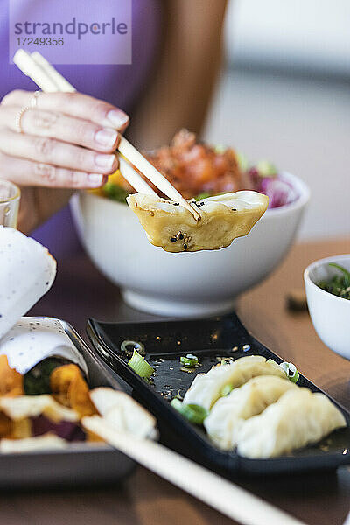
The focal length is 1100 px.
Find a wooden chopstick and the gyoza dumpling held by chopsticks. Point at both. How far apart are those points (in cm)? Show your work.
Wooden chopstick: at (123, 147), depth ≈ 75.8 cm
Gyoza dumpling held by chopsticks: at (204, 231), depth ≈ 67.1 cm
Gap across the image ≈ 8.0 cm
Depth gap = 75.8 - 67.1 = 8.7 cm
Straight-line distance = sqrt(gap across the image^2 + depth gap^2) = sqrt(8.0^2 + 8.7^2) = 11.8 cm
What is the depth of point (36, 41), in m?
1.07
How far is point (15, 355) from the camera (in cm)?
63.4
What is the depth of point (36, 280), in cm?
65.0
